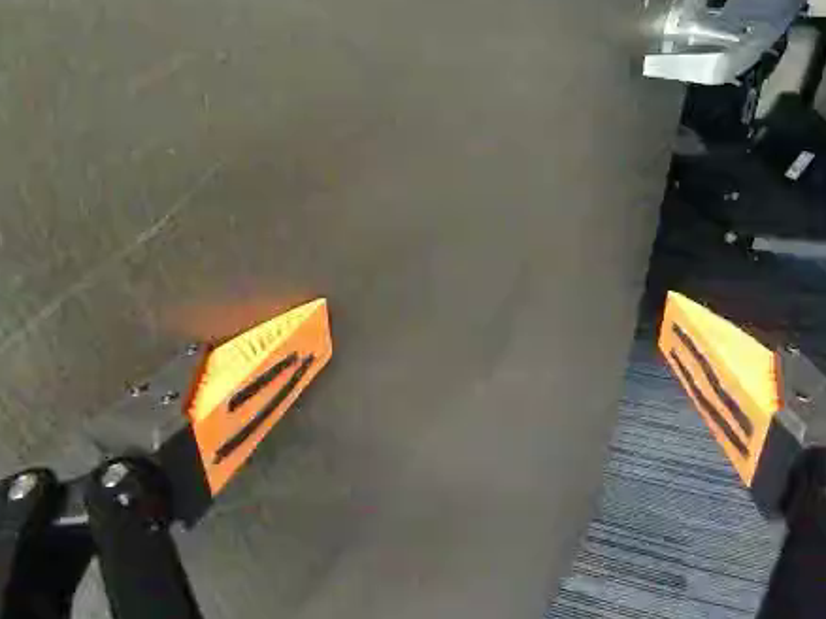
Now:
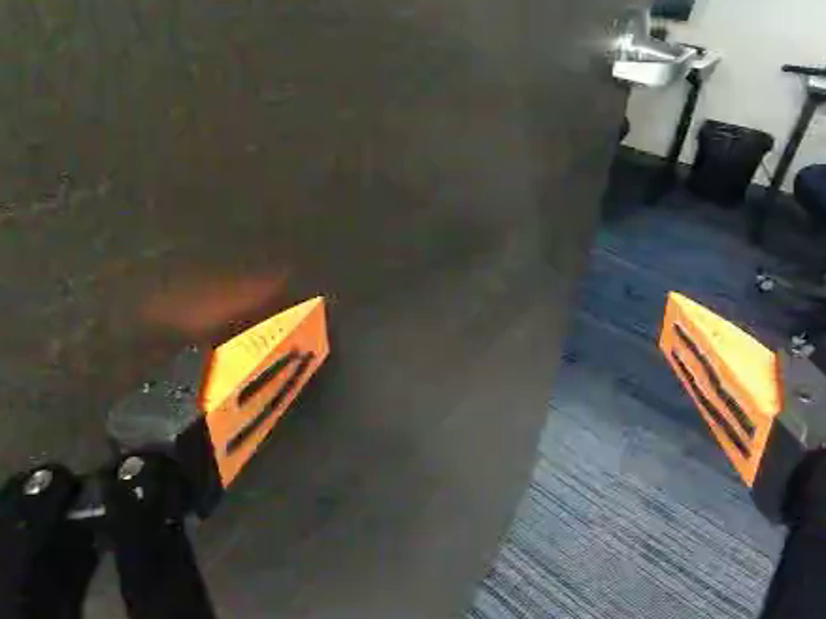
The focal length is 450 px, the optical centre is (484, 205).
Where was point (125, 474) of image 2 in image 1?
on the gripper
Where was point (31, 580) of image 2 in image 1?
on the gripper
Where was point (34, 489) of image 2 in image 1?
on the gripper
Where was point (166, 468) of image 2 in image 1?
on the gripper
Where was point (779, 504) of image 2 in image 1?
on the gripper
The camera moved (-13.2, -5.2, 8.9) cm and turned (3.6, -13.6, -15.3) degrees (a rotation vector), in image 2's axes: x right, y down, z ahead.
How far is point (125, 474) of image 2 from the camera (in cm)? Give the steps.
Same point in image 1: it moves with the camera, so can't triangulate
Depth ≈ 10.0 cm
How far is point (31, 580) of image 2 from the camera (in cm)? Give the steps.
Same point in image 1: it moves with the camera, so can't triangulate
Depth ≈ 8.0 cm
